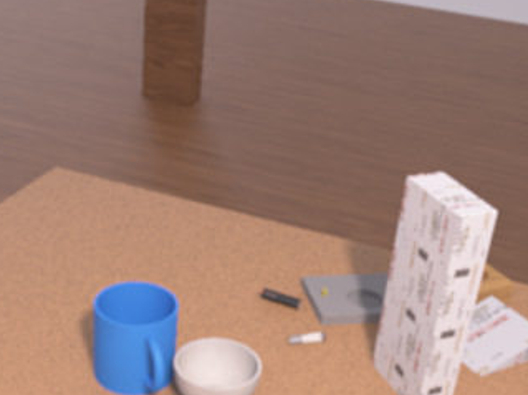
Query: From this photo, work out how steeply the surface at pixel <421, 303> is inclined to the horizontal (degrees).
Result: ~90°.
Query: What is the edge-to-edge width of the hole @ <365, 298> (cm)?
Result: ~4.5 cm.
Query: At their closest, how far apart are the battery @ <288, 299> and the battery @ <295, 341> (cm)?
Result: ~5.6 cm.
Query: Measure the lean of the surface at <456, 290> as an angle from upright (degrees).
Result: ~0°.
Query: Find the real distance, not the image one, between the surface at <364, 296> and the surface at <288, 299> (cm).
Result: ~10.3 cm.
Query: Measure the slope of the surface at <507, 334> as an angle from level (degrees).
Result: ~16°.
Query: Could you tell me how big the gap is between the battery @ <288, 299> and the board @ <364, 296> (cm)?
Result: ~1.2 cm.
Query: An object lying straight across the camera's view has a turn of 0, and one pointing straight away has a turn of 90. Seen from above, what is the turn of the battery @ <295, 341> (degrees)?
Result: ~20°.
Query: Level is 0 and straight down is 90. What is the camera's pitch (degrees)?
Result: ~25°.
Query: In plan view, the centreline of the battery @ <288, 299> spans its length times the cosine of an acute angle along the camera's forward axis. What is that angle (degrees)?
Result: ~68°.
